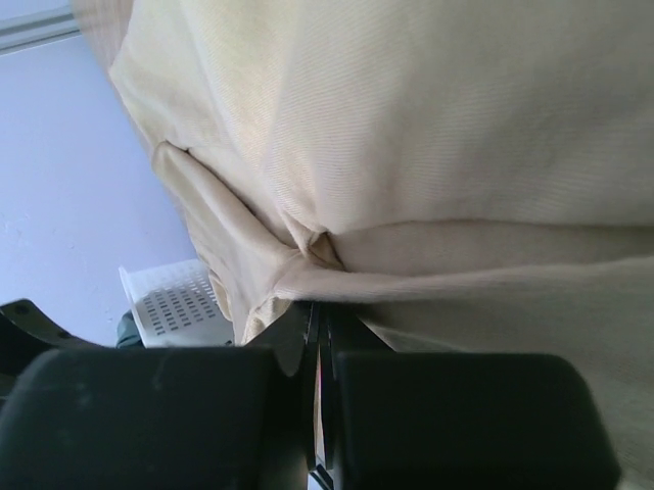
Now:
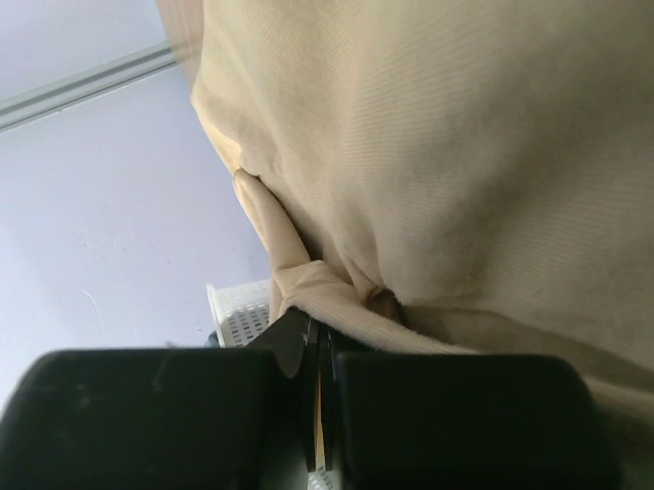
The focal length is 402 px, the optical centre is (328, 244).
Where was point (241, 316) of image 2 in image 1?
[158, 296]
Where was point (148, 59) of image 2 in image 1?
[44, 24]
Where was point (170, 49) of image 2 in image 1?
[72, 15]
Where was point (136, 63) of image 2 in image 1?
[28, 27]
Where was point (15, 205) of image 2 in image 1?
out of view
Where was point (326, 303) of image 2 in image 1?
moved
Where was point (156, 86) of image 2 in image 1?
[55, 55]
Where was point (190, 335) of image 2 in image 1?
[100, 324]
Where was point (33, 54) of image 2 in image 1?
out of view
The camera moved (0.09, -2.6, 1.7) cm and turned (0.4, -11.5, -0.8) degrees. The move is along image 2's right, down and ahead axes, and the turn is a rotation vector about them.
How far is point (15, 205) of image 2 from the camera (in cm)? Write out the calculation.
In image 1: out of view, so can't triangulate
Estimated depth ≈ 60.5 cm
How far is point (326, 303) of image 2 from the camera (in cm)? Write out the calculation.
In image 1: it moved, so can't triangulate
Estimated depth ≈ 10.6 cm
